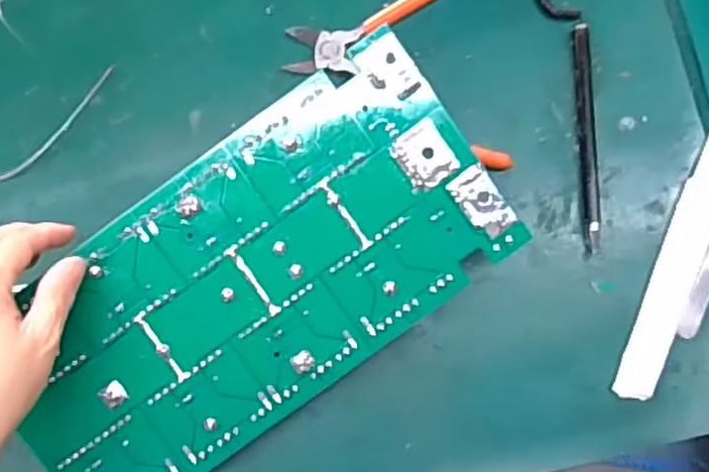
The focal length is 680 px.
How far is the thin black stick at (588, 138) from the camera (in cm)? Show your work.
Opposite edges: (579, 22), (592, 253)
Real span ≈ 13.7 cm
Span in pixels = √((592 − 579)² + (253 − 22)²) = 231 px
Depth = focal length × real span / span in pixels = 680 × 13.7 / 231 = 40.3 cm
